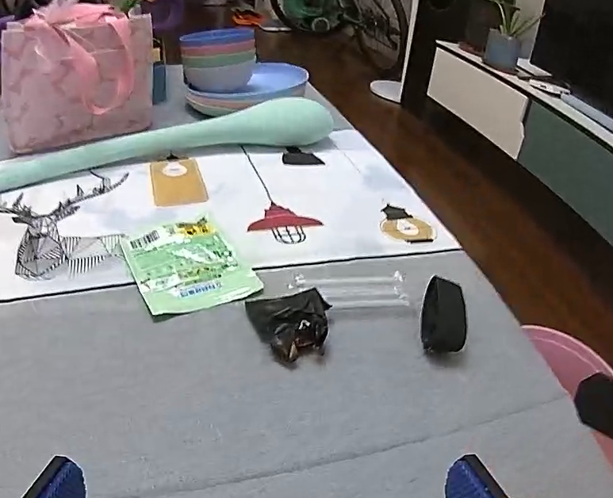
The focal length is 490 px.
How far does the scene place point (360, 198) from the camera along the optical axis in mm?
568

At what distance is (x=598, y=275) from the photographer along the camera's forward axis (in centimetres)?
129.4

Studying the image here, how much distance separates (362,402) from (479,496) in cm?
24.3

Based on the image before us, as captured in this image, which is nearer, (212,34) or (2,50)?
(2,50)

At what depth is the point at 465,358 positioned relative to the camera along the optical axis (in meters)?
0.375

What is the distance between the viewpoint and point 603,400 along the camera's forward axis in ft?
0.429

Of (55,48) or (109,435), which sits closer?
(109,435)

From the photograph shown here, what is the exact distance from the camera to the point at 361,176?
61.8 cm

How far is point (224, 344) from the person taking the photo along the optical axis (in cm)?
35.5

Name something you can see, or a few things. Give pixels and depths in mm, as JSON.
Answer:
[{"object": "printed mat", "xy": [204, 206], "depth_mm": 510}, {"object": "tabletop", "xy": [188, 413], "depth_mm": 300}]

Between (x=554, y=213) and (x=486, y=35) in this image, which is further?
(x=486, y=35)

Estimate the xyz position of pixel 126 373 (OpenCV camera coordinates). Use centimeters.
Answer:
(-12.7, 8.6, 31.9)

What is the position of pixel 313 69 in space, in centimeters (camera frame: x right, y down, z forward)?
(5.4, -104.4, 270.0)

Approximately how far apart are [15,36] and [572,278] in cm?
141.5

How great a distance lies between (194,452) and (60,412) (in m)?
0.098

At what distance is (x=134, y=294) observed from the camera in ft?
1.273

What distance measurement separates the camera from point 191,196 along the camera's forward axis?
527mm

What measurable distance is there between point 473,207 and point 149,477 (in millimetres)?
1440
